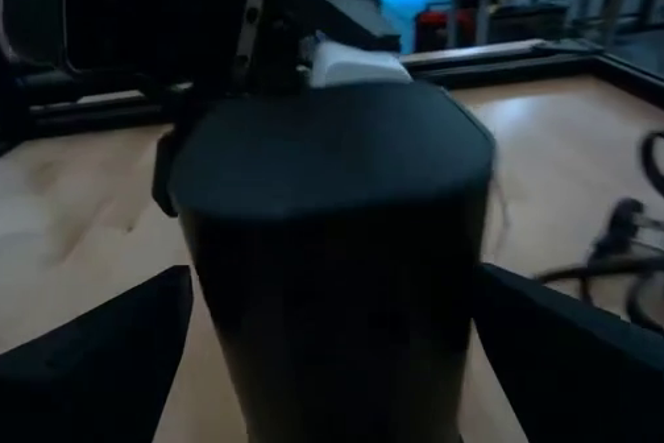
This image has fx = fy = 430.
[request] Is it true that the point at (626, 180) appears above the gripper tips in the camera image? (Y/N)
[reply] Y.
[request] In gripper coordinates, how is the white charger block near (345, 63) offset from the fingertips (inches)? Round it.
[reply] 0 inches right, 2 inches up, 1 inch forward.
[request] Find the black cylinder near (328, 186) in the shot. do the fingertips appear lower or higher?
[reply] The fingertips are lower in the shot.
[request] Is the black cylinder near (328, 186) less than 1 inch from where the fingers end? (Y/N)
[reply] N.
